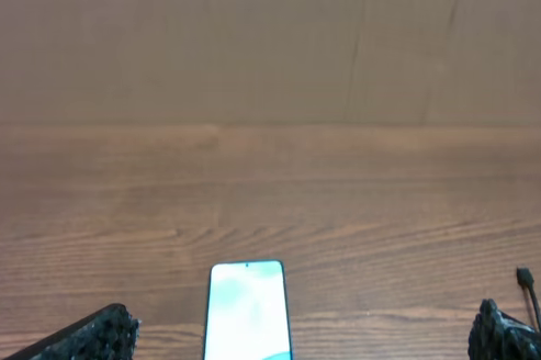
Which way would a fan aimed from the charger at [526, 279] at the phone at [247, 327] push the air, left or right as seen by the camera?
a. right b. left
b. left
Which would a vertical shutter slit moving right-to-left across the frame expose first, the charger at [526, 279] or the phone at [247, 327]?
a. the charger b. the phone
a. the charger
